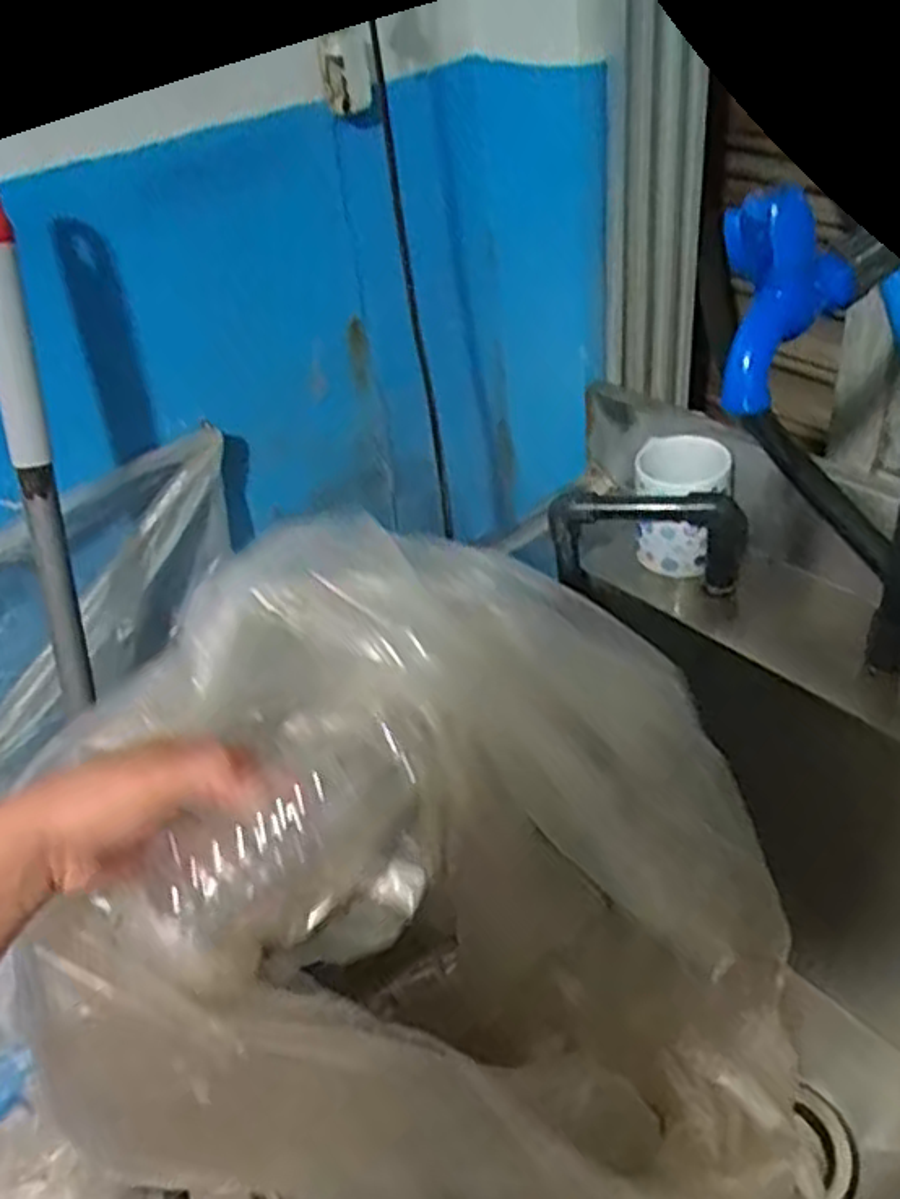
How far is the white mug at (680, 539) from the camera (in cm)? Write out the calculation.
Endpoints: (686, 433), (685, 579)
Actual span ≈ 12.8 cm
Span in pixels = √((686 − 685)² + (579 − 433)²) = 146 px
Focal length ≈ 950 px
Depth = focal length × actual span / span in pixels = 950 × 12.8 / 146 = 83.3 cm
